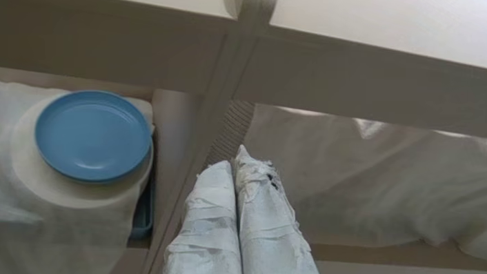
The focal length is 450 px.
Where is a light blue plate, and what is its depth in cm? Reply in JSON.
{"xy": [93, 130], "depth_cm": 79.2}
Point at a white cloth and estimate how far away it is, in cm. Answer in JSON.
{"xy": [393, 185], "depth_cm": 82.0}
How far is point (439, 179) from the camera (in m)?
0.836
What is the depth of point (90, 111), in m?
0.809
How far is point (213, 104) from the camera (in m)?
0.479
